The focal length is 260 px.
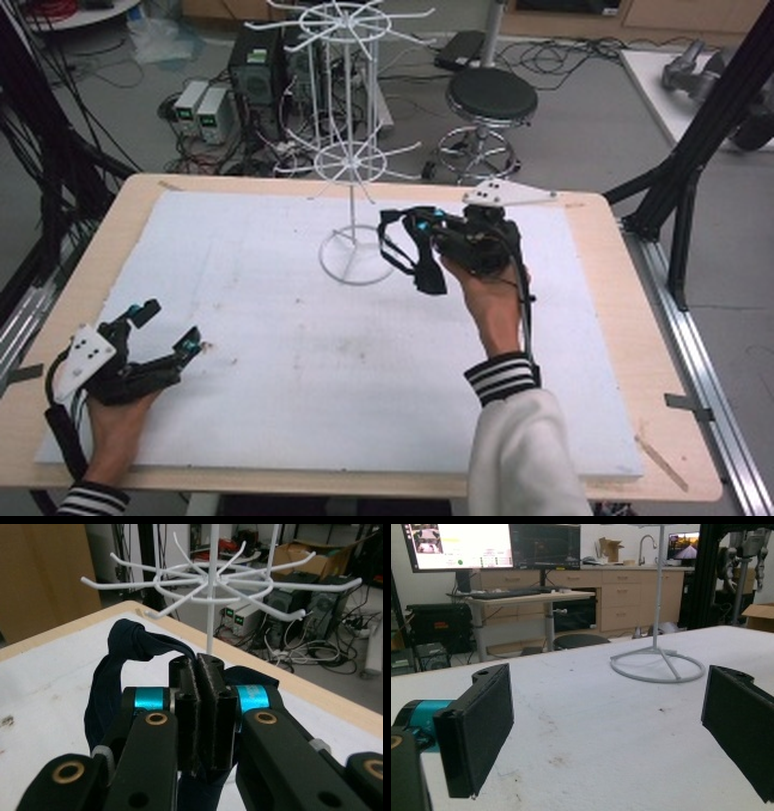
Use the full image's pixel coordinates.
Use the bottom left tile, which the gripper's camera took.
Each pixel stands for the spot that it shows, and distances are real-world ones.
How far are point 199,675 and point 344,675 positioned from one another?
1588 millimetres

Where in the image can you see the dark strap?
(119, 652)

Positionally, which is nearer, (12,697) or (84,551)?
(12,697)

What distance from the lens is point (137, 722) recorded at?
67mm

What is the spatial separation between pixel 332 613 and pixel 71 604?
1.71 metres

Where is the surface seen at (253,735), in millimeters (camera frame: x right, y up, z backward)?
(15, -17, -66)

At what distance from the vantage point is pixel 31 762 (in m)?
0.30

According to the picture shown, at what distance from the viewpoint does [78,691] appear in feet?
1.33

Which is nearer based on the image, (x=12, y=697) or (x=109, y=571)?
(x=12, y=697)

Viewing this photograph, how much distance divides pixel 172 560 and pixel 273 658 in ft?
4.63

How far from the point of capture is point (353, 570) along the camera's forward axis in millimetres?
2427

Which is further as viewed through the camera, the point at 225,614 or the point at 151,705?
the point at 225,614

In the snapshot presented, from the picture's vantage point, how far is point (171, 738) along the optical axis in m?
0.06

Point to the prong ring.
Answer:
[213, 580]

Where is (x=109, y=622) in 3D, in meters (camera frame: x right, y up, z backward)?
(-0.191, 0.104, -0.589)

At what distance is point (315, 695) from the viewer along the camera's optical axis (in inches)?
16.73

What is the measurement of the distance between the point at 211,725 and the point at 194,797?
3.4 centimetres

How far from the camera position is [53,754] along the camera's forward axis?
0.31 metres

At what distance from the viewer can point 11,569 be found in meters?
1.48
